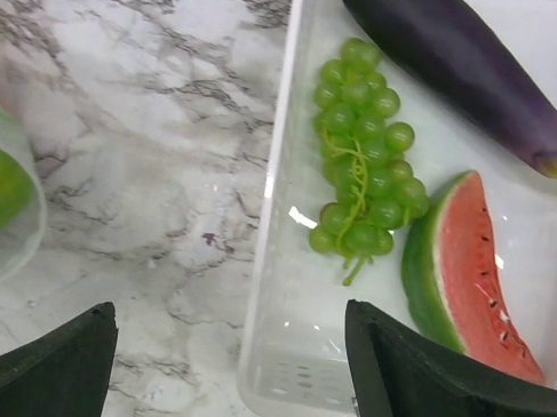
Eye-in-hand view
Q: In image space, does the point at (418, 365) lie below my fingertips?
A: Yes.
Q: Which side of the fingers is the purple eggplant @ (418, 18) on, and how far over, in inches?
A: 4.1 in to the right, more or less.
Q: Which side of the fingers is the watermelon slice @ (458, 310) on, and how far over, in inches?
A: 5.1 in to the right, more or less.
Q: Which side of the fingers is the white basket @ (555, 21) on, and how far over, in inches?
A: 8.3 in to the right, more or less.
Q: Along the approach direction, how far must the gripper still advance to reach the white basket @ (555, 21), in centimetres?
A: I'd say 22.7 cm.
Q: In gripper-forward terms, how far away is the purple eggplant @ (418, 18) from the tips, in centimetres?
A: 19.1 cm or so.
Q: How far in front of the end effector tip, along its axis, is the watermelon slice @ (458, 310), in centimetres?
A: Something like 6.5 cm.
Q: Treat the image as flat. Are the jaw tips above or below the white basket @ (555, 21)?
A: The jaw tips appear below the white basket @ (555, 21) in the image.
